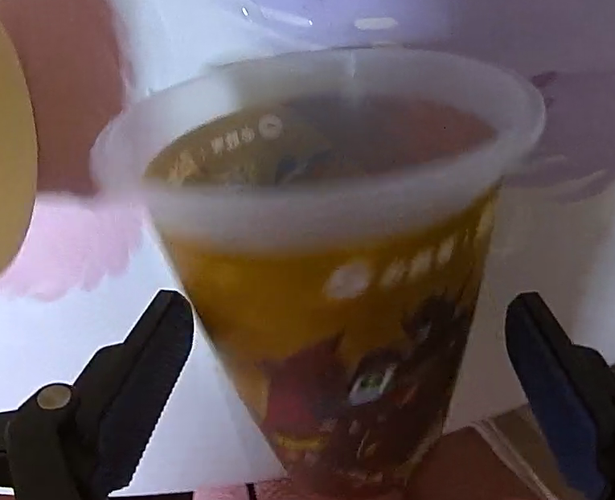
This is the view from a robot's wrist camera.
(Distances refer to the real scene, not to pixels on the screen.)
Prompt: Distance from point x=46, y=481 to point x=107, y=369? Use a full sentence.
Response: The straight-line distance between point x=107, y=369 and point x=46, y=481 is 3.1 cm.

Prompt: What's the range from the camera to point x=107, y=369? Use a full sentence.
Response: Relative to the camera, point x=107, y=369 sits at a depth of 8.9 cm.

Prompt: At what distance from the camera does point x=41, y=498 appear? Use a full sentence.
Response: Point x=41, y=498 sits 5.7 cm from the camera.

Prompt: How far is point x=50, y=486 from point x=41, y=498? Use a full sentence.
Response: The segment joining point x=50, y=486 and point x=41, y=498 has a length of 0.3 cm.

Prompt: From this vantage point, how far off is point x=46, y=481? Use a full sentence.
Response: Looking through the camera, point x=46, y=481 is about 6.0 cm away.

Prompt: Quick one: depth of point x=50, y=486? Use a full sentence.
Response: Looking through the camera, point x=50, y=486 is about 5.9 cm away.

